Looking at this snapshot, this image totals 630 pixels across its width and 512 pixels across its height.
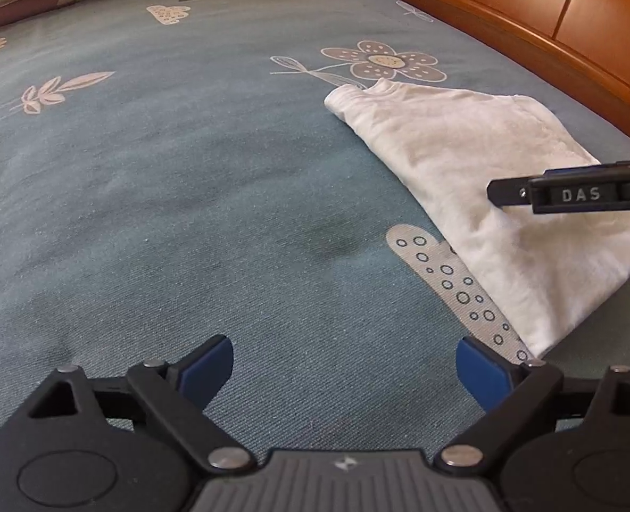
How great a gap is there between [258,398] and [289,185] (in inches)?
5.95

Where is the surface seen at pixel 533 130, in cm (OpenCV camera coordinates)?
(21.1, -12.2, 33.0)

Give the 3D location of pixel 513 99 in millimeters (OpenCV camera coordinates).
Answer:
(219, -176, 379)

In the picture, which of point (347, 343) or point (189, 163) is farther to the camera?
point (189, 163)

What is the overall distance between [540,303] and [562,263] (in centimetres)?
4.7

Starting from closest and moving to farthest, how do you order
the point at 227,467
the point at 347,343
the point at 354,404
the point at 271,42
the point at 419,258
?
the point at 227,467 < the point at 354,404 < the point at 347,343 < the point at 419,258 < the point at 271,42

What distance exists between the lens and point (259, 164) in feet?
0.928

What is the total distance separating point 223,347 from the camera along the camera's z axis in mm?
135

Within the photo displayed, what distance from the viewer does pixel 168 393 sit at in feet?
0.274

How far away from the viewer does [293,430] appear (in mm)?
165

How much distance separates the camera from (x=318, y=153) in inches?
11.80

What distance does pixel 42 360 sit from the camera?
16.4 cm

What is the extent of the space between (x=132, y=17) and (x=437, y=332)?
0.632m

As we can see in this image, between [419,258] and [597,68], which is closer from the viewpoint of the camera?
[419,258]

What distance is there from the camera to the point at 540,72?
0.555m

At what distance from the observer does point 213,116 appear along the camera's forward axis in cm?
31.7

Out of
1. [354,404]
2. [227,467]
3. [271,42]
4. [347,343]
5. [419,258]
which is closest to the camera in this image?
[227,467]

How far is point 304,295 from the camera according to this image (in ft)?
0.706

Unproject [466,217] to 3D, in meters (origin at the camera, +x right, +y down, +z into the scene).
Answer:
(0.097, -0.024, 0.240)

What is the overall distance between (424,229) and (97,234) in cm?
21.4

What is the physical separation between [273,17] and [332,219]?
45.4 cm

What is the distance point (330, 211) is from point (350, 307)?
0.243 feet

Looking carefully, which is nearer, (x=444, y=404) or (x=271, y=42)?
(x=444, y=404)
